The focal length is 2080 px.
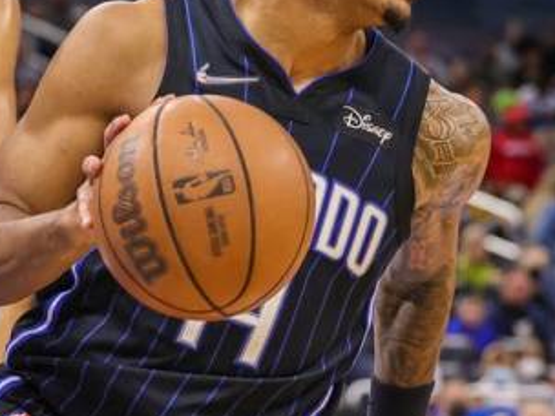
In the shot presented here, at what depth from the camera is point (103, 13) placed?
12.2 ft

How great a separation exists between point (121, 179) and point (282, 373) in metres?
0.66

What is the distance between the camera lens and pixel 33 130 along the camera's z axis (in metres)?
3.68

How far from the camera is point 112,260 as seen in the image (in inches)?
130

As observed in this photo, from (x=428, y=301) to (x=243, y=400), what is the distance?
2.38 ft

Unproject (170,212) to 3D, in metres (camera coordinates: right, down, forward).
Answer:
(-0.17, 0.01, 3.25)

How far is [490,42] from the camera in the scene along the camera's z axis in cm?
2249

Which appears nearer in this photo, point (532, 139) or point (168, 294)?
point (168, 294)

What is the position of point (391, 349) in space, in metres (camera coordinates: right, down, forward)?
(0.24, 0.30, 4.43)

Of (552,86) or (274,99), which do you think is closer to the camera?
(274,99)

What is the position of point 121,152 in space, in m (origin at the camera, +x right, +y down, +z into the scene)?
(-0.25, -0.09, 3.27)

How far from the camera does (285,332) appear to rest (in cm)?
374

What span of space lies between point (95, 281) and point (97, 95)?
0.34 meters

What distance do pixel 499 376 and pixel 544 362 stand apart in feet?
3.77

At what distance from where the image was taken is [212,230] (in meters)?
3.27

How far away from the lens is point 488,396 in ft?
38.6

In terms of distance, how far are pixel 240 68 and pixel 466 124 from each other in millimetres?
491

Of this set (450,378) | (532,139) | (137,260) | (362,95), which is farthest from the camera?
(532,139)

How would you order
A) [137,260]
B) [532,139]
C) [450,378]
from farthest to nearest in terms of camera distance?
[532,139] > [450,378] > [137,260]

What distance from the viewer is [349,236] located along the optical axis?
378cm

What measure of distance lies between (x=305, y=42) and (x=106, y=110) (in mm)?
415

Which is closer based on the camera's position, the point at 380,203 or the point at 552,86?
the point at 380,203

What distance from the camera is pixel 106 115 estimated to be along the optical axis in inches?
145
